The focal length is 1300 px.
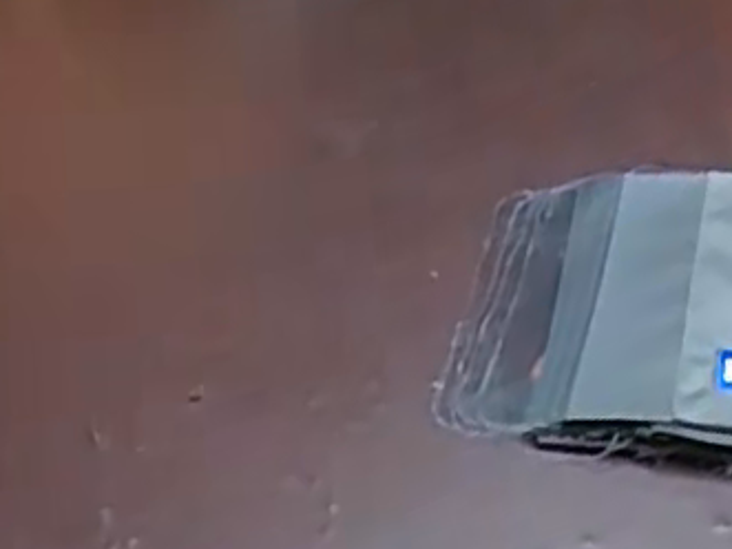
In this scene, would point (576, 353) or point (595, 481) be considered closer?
point (595, 481)

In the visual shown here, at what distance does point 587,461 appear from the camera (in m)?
0.570

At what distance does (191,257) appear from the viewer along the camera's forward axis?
4.395 feet

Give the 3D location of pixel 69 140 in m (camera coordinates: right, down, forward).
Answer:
(-0.275, -0.124, 1.222)

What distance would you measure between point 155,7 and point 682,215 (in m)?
0.605

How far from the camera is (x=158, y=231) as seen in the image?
1310 mm

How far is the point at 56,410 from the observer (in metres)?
1.405

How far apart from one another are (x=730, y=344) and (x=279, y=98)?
27.80 inches

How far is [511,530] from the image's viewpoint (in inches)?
21.15

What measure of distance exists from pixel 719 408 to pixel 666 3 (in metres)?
0.503

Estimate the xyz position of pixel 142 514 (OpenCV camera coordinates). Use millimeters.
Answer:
(-98, 105, 572)

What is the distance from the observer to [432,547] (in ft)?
1.765

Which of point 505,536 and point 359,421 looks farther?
point 359,421

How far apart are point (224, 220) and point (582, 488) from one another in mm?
815

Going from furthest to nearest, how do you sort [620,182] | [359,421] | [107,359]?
1. [107,359]
2. [620,182]
3. [359,421]

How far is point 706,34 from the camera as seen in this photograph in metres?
0.958

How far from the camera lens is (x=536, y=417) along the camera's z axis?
23.44 inches

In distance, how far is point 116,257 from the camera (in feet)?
4.308

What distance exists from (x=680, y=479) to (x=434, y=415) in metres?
0.118

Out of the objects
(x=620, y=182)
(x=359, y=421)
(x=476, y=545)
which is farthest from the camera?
(x=620, y=182)

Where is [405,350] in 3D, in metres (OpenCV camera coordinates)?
(0.020, 0.039, 0.661)

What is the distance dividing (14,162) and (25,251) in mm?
110
